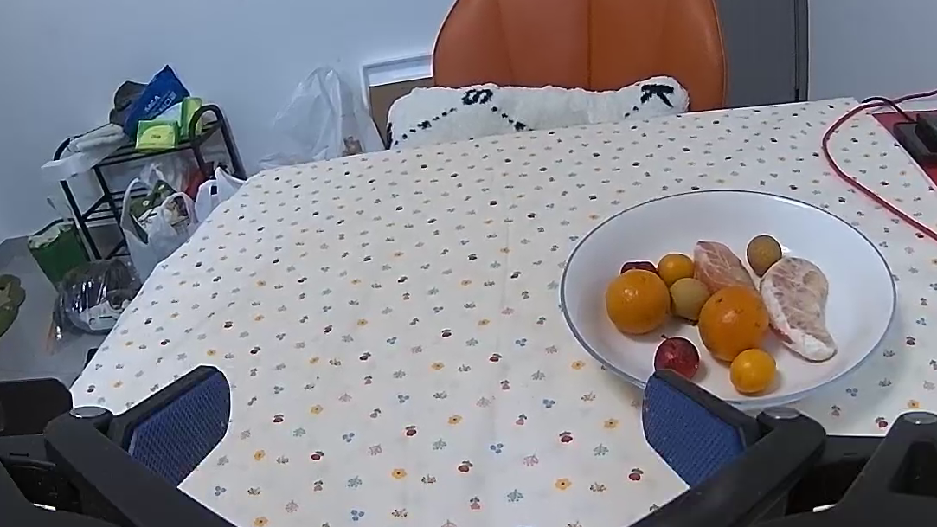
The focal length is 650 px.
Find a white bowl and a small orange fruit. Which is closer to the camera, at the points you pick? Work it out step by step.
White bowl: pixel (671, 222), depth ~ 43.2 cm
Small orange fruit: pixel (638, 297), depth ~ 36.2 cm
Depths: 36.2 < 43.2
Answer: small orange fruit
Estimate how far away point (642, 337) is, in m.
0.373
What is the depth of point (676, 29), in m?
0.834
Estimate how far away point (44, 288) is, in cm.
219.2
